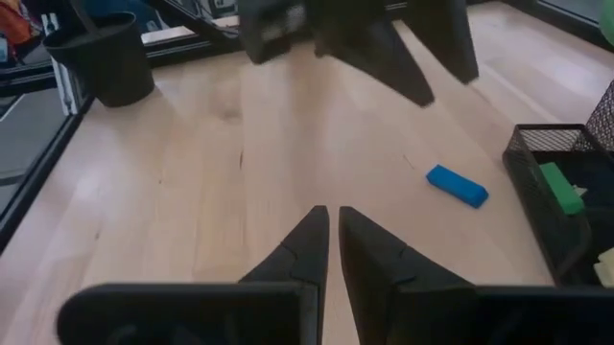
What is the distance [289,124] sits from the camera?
37.3 cm

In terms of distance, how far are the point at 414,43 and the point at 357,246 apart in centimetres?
47.5

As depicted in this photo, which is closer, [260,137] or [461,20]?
[461,20]

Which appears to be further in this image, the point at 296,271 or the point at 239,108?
the point at 239,108

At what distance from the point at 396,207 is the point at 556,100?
24.2cm

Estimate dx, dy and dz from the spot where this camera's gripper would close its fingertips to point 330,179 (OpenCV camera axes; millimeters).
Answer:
(12, -11, 193)

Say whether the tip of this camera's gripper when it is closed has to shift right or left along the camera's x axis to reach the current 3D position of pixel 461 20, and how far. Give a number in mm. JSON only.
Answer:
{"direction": "right", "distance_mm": 83}

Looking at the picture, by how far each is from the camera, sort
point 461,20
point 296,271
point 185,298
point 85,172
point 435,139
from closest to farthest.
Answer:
point 185,298, point 296,271, point 461,20, point 435,139, point 85,172

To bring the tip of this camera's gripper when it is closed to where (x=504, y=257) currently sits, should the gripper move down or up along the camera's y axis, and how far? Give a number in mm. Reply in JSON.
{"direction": "down", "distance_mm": 44}

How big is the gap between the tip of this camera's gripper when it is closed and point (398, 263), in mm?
45

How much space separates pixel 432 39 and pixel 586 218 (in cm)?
14.5

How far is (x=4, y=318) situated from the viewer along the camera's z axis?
0.798 feet

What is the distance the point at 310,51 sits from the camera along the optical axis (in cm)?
50.4

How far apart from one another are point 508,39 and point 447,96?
0.178 metres

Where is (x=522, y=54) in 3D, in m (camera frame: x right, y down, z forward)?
(0.293, -0.161, 0.416)

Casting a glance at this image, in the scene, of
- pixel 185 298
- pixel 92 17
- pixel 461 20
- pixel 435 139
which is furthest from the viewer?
pixel 92 17

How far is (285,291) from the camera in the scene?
34 millimetres

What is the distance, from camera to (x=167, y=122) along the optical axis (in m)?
0.412

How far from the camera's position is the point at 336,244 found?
25.1 centimetres

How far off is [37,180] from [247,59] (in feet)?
1.085

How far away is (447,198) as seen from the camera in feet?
0.881

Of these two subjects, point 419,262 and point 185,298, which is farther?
point 419,262

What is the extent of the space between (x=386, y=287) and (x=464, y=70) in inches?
6.90

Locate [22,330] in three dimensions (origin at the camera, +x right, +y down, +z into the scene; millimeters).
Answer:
(-218, 121, 234)

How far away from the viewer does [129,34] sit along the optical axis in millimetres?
422

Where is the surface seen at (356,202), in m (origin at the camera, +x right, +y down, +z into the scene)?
(0.044, 0.028, 0.278)

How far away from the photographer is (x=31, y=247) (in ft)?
0.955
